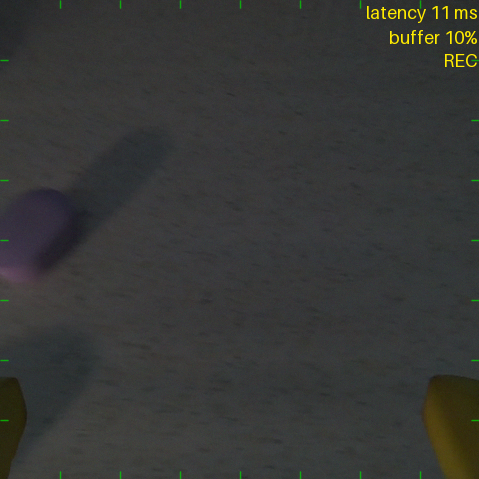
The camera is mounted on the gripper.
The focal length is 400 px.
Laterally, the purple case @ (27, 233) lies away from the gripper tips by 11 centimetres to the left.
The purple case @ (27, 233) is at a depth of 23 centimetres.
